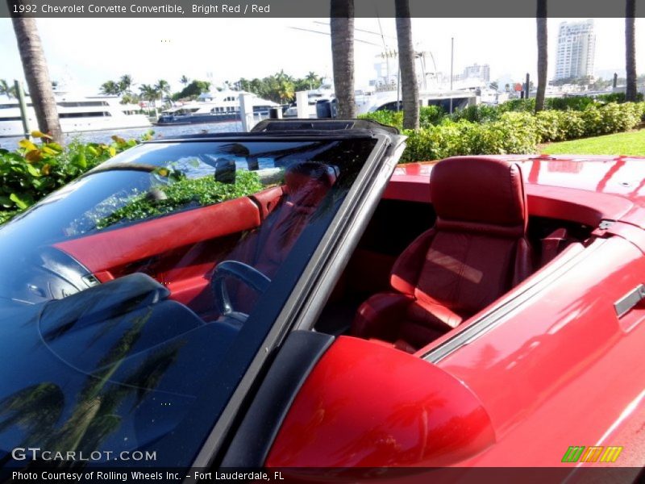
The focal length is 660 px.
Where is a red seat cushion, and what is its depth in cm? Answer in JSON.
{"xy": [455, 255], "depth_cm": 306.1}
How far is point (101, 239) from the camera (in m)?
2.559
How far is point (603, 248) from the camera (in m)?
2.419
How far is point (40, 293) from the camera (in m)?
2.280
